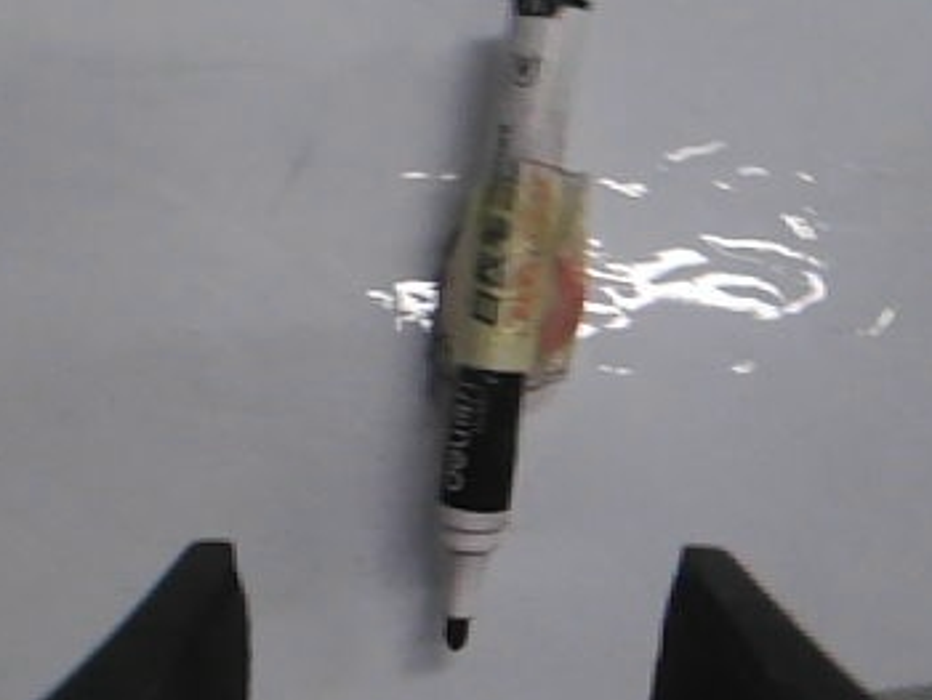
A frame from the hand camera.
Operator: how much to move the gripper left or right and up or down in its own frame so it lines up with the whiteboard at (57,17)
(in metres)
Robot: The gripper should go 0.077 m to the left and 0.026 m up.
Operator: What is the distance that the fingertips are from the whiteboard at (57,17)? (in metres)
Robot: I'd put it at 0.186 m.
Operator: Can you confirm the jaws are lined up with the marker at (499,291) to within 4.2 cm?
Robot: Yep.
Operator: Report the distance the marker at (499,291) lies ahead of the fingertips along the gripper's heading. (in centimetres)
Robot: About 13.3 cm.
